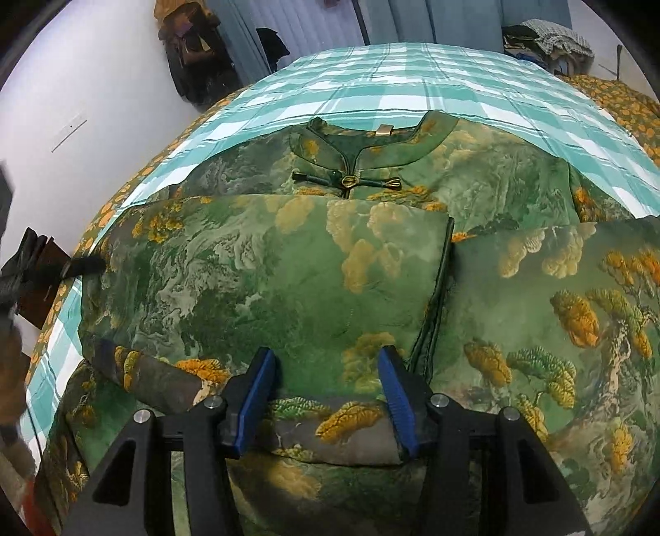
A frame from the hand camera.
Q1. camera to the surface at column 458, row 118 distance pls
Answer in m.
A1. Approximately 0.18 m

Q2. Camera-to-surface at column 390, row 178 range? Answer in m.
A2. Approximately 0.17 m

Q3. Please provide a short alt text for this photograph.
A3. A robotic gripper is positioned over a patterned garment laid out on a bed.

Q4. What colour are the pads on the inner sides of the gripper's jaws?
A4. The pads on the gripper's jaws are blue.

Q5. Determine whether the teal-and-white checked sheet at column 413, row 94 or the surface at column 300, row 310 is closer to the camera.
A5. The surface at column 300, row 310

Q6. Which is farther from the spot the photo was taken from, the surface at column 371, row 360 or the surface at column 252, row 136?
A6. The surface at column 252, row 136

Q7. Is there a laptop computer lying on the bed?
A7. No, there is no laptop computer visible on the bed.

